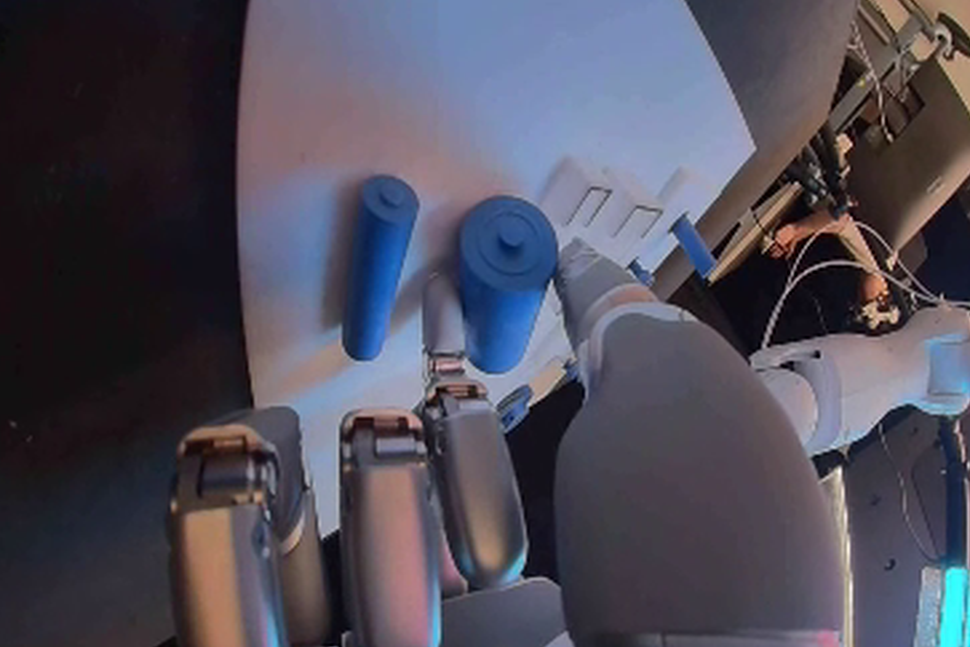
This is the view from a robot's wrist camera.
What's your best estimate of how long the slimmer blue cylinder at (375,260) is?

4.8cm.

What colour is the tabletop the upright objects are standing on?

The tabletop is white, with bluish and pinkish tints from the lighting.

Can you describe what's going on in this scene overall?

A robotic hand with metallic-looking fingers is reaching over a pale table, with its fingers around the thicker of two upright cylinders. A few pale blocky parts sit on the table nearby. The surroundings are dim, with cables, equipment and another pale robotic-looking arm off to the right.

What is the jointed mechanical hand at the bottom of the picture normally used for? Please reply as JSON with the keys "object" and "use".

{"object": "robotic hand", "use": "grasping and handling objects"}

